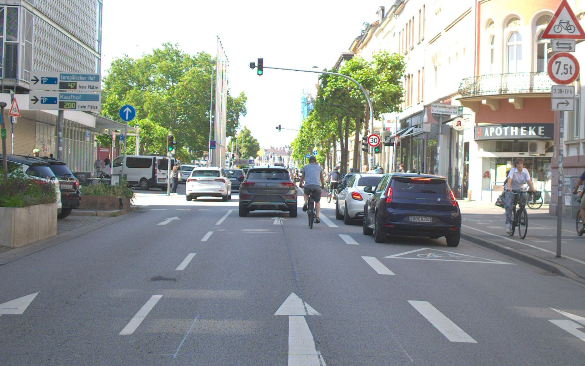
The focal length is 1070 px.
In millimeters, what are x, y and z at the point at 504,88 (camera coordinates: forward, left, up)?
(50615, -10022, 4421)

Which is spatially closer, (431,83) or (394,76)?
(394,76)

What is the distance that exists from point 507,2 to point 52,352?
44427 millimetres

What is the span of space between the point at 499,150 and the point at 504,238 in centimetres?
2872

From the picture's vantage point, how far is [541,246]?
2199 cm

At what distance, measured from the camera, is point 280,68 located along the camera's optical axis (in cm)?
5213

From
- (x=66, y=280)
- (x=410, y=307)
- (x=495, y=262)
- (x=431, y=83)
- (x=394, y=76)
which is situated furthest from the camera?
(x=431, y=83)

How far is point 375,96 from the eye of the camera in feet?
181

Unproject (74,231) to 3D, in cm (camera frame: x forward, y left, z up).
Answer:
(2430, 494, -110)

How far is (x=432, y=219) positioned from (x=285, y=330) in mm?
12278

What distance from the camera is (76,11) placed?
66.8 m

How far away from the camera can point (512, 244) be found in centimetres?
2222

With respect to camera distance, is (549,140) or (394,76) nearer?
(549,140)

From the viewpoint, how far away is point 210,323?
10479 millimetres

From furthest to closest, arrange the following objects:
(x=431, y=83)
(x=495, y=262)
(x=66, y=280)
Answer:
(x=431, y=83)
(x=495, y=262)
(x=66, y=280)

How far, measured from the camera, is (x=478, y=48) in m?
54.9

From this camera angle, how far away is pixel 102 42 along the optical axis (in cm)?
7720

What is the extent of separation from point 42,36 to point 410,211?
40.4 m

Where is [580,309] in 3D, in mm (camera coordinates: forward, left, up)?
(12846, -3454, -1504)

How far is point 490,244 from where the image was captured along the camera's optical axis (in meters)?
23.6

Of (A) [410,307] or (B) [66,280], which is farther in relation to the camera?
(B) [66,280]

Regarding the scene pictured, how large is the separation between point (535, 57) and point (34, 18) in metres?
25.9

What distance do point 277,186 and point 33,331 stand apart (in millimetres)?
21672
